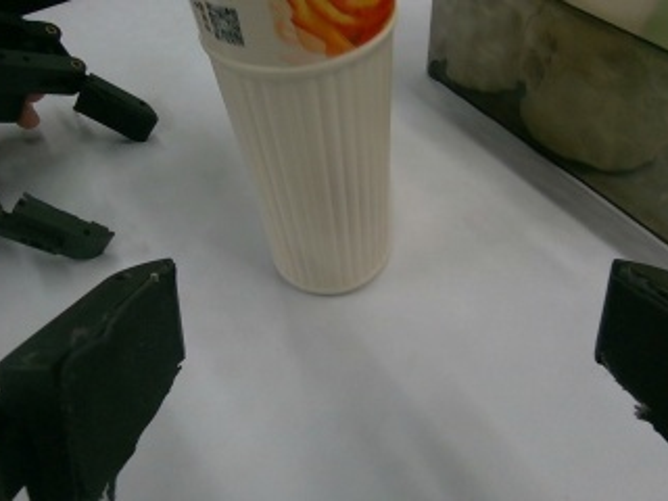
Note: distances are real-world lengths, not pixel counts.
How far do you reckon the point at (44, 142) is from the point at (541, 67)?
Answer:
28.3 cm
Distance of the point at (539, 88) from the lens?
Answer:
21.9 cm
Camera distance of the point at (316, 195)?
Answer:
15.1 cm
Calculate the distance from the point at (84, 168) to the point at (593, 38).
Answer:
26.6 cm
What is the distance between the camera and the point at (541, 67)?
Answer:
21.1 cm
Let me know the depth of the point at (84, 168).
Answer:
26.4 cm
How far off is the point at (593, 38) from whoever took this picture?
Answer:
18.2 cm
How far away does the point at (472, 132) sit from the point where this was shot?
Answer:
25.4 cm
